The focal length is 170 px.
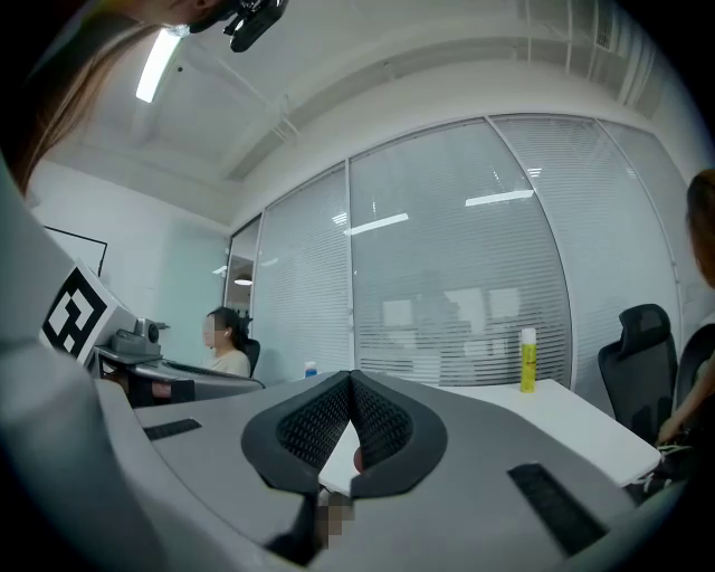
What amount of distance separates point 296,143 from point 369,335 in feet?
7.31

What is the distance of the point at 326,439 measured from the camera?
0.07m

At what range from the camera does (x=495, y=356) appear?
556 millimetres

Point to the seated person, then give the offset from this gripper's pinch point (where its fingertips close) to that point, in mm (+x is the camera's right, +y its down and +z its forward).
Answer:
[229, 346], offset (-795, 332, 793)

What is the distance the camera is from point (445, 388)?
1.987ft

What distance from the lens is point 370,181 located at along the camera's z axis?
1.01 meters

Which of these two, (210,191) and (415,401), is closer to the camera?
(415,401)

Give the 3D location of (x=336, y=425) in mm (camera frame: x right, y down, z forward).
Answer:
(-10, 75, 76)

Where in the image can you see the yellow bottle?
(527,361)

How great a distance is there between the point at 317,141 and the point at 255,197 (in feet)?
3.35

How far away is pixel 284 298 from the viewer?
47.66 inches

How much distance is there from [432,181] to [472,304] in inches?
26.85

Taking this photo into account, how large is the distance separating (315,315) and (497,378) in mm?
1005

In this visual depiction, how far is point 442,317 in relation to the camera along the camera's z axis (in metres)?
0.70

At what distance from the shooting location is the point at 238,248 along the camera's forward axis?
6.401 feet

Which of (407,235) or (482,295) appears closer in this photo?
(482,295)

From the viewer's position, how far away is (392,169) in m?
0.94

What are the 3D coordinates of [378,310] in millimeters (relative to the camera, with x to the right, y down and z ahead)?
(115, 121, 854)

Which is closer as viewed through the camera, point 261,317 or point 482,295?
point 482,295
